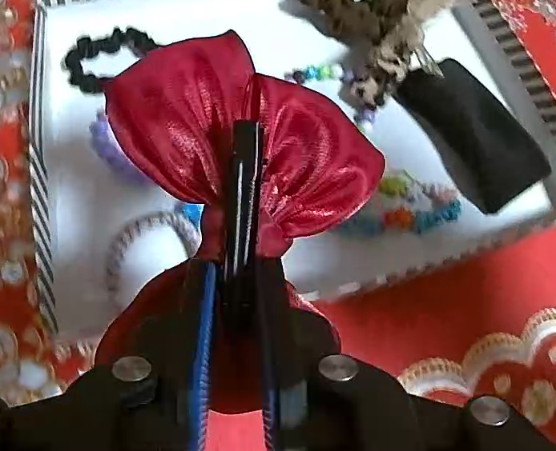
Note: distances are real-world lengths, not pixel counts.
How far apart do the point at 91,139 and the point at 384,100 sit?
0.612ft

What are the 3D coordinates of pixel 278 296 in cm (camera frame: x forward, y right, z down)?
(10.8, 0.0, 1.6)

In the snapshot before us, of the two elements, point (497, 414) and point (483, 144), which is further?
point (483, 144)

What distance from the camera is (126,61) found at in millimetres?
295

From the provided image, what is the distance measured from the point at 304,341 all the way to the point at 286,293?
14 millimetres

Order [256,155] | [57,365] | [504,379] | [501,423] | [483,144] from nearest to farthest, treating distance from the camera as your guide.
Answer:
[501,423]
[256,155]
[57,365]
[504,379]
[483,144]

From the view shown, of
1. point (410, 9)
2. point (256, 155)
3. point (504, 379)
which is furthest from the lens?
point (410, 9)

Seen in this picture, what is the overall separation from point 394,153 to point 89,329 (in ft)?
0.675

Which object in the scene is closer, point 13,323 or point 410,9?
point 13,323

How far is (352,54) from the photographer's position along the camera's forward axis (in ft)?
1.077

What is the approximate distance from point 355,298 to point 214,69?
0.167m

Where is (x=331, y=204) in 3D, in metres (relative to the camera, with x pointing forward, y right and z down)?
(0.141, 0.015, -0.006)

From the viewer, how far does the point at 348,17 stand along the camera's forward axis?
1.047 feet

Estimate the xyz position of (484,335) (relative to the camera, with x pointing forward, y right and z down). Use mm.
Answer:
(267, 120, 68)

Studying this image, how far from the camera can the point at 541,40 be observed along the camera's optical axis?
379mm

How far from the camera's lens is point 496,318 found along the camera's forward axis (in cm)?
27.2

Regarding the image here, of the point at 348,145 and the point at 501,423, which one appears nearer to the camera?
the point at 501,423

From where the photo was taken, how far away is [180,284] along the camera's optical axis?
0.410 ft

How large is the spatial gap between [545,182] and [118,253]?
28.2cm

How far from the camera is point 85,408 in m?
0.072

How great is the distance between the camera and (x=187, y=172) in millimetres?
132

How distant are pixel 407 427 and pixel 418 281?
0.212m

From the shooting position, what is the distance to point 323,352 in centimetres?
9.6
